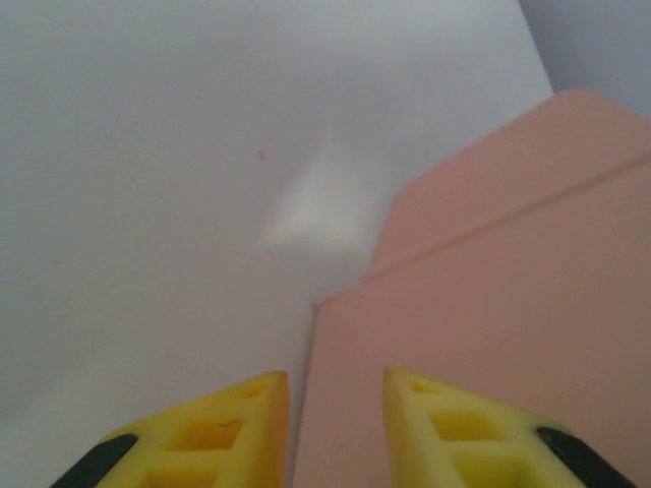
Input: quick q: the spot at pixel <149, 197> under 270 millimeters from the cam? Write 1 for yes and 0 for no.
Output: 1
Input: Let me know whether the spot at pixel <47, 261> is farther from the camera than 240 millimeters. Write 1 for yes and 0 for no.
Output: 0
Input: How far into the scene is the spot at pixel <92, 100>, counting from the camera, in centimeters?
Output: Depth: 14.0 centimeters.
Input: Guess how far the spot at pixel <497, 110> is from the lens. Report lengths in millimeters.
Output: Its depth is about 411 millimeters.
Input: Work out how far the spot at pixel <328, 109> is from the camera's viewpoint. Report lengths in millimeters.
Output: 226 millimeters or so.
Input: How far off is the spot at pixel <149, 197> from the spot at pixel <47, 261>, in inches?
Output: Around 1.6 inches.
